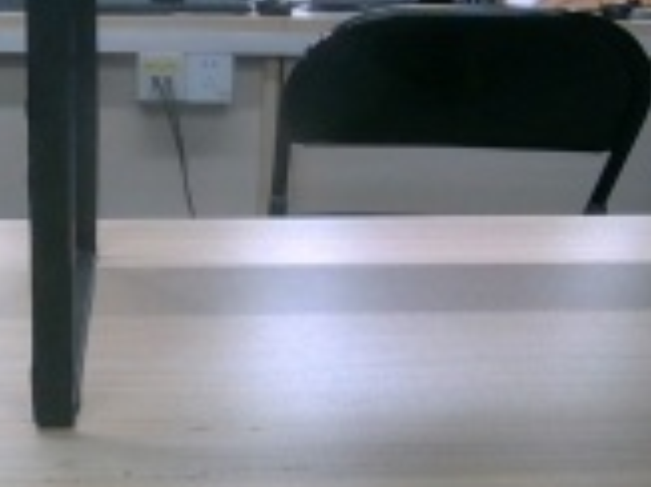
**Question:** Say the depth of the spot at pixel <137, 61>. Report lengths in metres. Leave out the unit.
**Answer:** 1.49

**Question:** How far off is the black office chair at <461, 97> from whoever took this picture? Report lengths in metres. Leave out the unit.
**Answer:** 0.98

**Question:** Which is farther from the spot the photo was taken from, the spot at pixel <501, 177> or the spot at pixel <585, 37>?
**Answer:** spot at pixel <501, 177>

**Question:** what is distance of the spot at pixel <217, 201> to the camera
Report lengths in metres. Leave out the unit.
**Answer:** 1.58

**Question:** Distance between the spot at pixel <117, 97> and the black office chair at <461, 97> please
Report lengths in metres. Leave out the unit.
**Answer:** 0.72

